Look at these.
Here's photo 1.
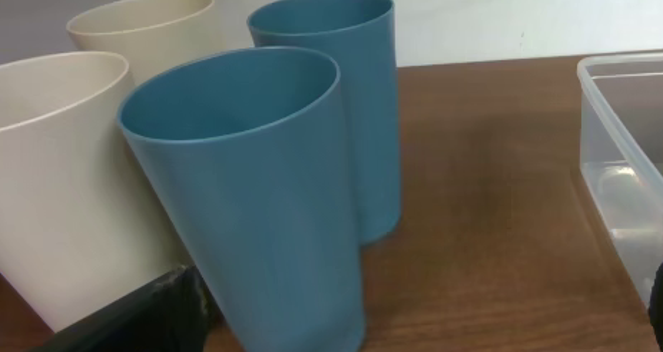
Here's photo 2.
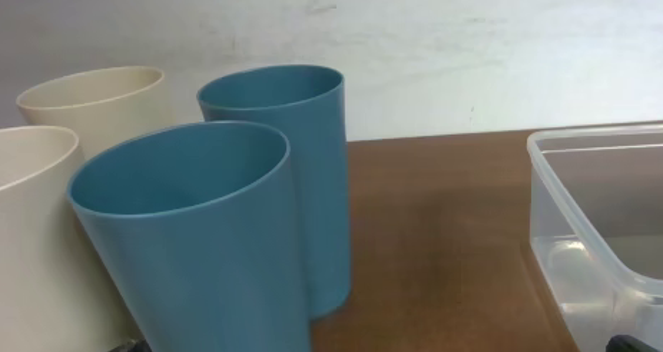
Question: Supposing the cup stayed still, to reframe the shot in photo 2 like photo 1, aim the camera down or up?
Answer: down

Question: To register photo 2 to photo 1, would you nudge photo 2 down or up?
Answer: up

